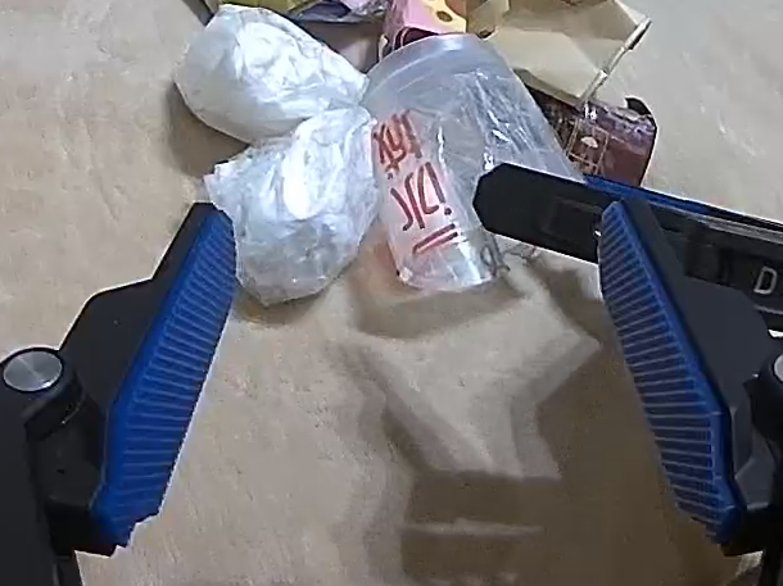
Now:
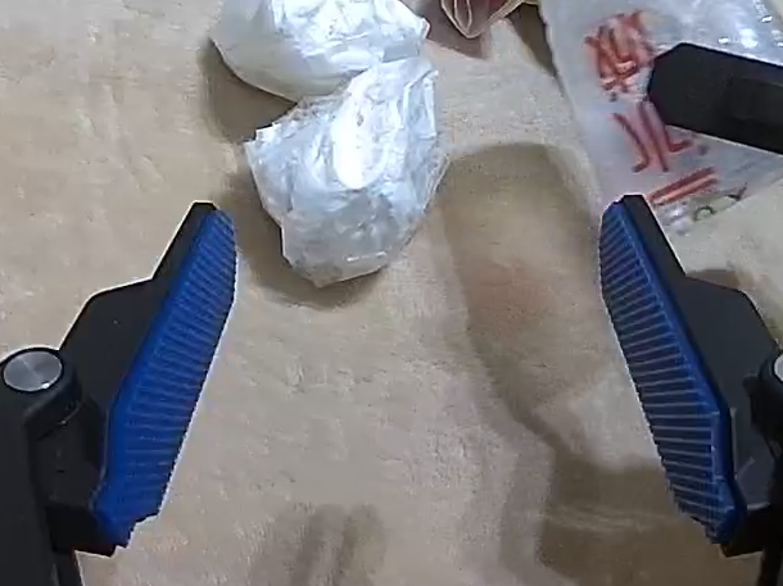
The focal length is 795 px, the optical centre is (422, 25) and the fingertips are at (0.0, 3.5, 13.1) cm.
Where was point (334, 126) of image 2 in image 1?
[284, 164]
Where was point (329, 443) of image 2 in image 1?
[272, 441]
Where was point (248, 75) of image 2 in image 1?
[208, 117]
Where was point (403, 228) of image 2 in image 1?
[342, 256]
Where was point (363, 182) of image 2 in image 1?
[309, 214]
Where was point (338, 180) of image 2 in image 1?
[287, 211]
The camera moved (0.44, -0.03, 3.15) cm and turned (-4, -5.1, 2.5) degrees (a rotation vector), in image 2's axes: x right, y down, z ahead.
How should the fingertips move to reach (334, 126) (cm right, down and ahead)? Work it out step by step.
Match in image 1: (284, 164)
Lens distortion: too large to triangulate
Depth by eye ≈ 20.0 cm
Right of the camera = (x - centre x) * depth / focal length = (334 - 422) * 20.0 / 795 = -2.2 cm
Down from the camera = (y - centre y) * depth / focal length = (126 - 25) * 20.0 / 795 = 2.5 cm
Offset = (right, down, depth) - fingertips = (-2.2, 2.5, 20.0) - (0.0, 3.5, 13.1) = (-2.2, -1.0, 6.9) cm
Between the fingers? no
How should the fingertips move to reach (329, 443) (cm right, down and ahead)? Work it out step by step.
Match in image 1: (272, 441)
Lens distortion: too large to triangulate
Depth by eye ≈ 18.1 cm
Right of the camera ≈ -2.4 cm
Down from the camera ≈ 10.6 cm
Offset = (right, down, depth) - fingertips = (-2.4, 10.6, 18.1) - (0.0, 3.5, 13.1) = (-2.4, 7.1, 5.0) cm
Between the fingers? no
